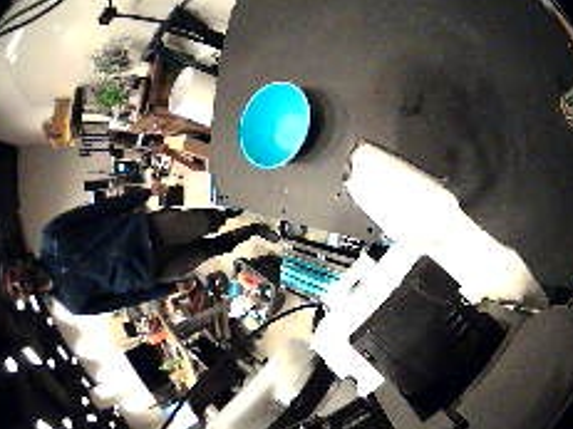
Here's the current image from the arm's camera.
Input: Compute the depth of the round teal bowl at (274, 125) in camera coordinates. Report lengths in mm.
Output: 417
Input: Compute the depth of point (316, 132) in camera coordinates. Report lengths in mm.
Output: 369
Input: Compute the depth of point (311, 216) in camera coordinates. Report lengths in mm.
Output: 399
